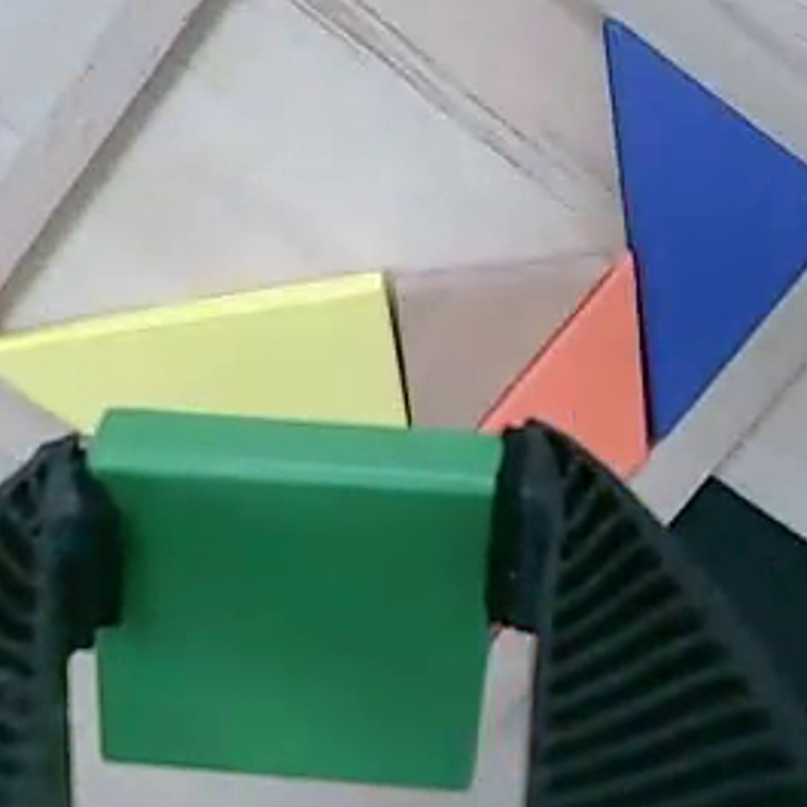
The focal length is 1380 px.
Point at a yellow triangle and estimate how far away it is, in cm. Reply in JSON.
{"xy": [214, 348], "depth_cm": 21.7}
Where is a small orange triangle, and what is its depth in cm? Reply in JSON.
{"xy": [580, 382], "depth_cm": 21.8}
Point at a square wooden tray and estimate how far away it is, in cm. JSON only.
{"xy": [141, 41], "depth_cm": 20.8}
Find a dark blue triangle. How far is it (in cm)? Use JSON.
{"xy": [714, 208], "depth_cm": 21.3}
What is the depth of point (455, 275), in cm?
21.8
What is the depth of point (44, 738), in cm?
9.5
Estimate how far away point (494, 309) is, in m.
0.215
